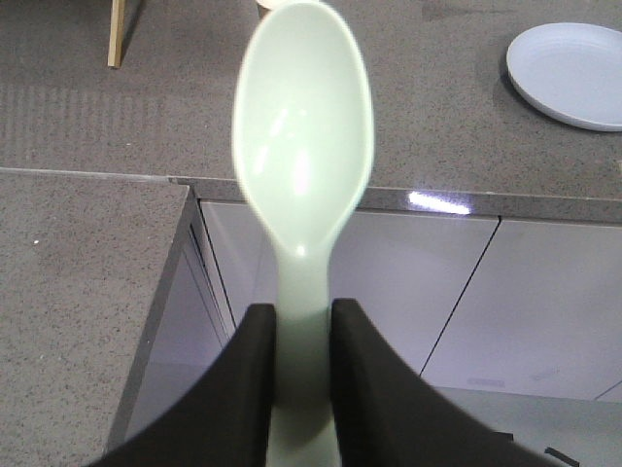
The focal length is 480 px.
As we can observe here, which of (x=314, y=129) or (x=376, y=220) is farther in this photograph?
(x=376, y=220)

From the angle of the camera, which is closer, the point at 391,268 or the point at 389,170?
the point at 389,170

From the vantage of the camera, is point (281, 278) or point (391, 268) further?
point (391, 268)

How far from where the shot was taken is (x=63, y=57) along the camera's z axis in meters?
0.764

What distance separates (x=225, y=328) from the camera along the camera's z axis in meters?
0.895

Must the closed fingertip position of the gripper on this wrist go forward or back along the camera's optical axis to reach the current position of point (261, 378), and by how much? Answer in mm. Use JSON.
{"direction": "back", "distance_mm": 35}

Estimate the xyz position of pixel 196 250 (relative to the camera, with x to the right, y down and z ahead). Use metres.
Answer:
(-0.146, 0.052, 0.679)

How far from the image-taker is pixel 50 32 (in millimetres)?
806

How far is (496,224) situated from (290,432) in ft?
1.934

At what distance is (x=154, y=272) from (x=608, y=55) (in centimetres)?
71.4

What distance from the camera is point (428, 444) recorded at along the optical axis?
0.064 m

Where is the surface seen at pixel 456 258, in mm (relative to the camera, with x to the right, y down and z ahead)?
(230, 66, 711)

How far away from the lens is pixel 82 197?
0.592m

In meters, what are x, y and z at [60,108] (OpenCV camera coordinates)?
(-0.330, -0.145, 0.667)

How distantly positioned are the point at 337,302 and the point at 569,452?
53.13 inches

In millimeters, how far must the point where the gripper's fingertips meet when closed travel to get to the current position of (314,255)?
21

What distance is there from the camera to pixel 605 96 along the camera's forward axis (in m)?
0.669

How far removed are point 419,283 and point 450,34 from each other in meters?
0.407

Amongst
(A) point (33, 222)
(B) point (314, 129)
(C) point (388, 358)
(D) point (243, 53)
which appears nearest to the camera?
(C) point (388, 358)

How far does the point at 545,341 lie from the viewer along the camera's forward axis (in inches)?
35.71

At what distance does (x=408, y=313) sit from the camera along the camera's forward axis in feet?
2.865

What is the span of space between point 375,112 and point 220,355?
2.020ft

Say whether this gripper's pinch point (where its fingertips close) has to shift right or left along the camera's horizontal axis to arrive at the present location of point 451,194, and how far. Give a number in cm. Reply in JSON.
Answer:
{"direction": "right", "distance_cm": 18.4}

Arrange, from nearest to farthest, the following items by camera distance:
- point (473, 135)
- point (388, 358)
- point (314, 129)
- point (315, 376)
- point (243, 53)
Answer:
point (388, 358), point (315, 376), point (314, 129), point (473, 135), point (243, 53)

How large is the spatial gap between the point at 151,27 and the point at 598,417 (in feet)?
4.440

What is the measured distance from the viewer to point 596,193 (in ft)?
1.898

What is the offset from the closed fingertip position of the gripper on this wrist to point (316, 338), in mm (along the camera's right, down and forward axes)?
(4, 0, -4)
